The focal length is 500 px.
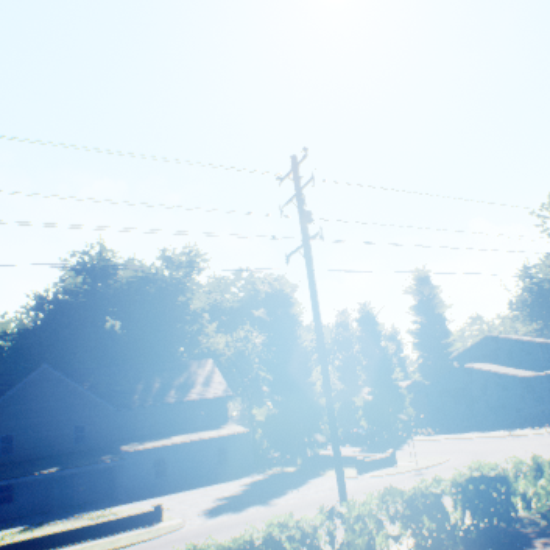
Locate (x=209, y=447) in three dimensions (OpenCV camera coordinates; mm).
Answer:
(-5085, 14251, 41636)

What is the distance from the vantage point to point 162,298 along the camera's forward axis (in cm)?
6158

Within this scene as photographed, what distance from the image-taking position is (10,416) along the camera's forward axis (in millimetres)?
41464

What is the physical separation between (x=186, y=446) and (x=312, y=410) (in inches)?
417

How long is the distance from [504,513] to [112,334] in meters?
46.2

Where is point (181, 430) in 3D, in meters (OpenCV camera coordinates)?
(-7.93, 13.84, 45.18)

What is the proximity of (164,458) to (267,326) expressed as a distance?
1299cm

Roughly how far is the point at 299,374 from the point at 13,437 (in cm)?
2265

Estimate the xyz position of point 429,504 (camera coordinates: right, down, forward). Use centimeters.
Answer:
(409, 604, 1262)

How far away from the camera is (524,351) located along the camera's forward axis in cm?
5653

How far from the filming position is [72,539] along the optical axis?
23.3 metres

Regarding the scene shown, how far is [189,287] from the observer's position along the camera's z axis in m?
65.5

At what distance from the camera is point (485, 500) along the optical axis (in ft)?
43.7

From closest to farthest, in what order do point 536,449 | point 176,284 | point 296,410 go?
point 536,449, point 296,410, point 176,284

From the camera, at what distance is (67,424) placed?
42.8 meters

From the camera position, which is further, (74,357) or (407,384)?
(407,384)

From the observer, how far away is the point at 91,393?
4378cm

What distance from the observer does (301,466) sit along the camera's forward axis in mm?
40773

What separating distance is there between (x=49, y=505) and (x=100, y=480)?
3.80 meters

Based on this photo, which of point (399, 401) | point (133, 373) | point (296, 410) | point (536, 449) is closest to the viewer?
point (536, 449)

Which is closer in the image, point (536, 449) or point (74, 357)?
point (536, 449)

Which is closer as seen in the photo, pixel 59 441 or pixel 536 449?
pixel 536 449

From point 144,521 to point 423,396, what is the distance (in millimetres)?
58878
